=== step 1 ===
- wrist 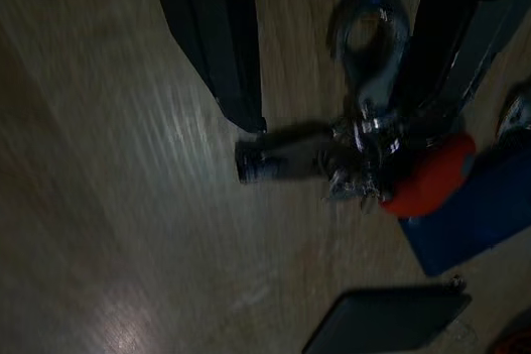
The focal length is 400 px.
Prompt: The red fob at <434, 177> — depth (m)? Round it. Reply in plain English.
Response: 0.16 m, roughly.

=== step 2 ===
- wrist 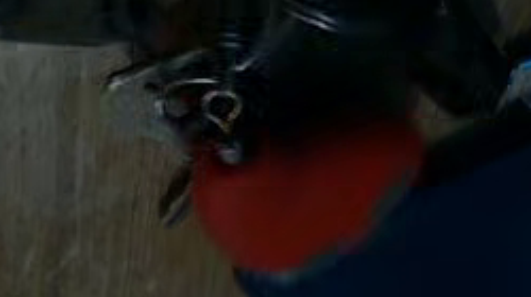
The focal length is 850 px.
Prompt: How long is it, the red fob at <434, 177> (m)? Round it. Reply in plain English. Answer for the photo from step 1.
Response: About 0.04 m, I think.

